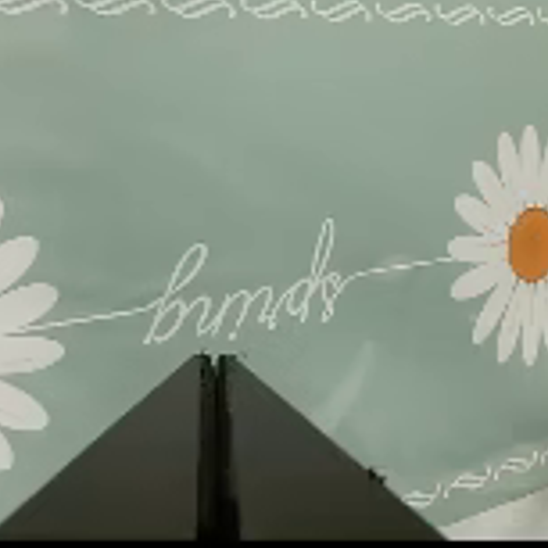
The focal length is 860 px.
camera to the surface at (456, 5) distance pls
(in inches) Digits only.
16.0

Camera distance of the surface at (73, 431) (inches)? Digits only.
12.5

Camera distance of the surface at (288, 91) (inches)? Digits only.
14.1

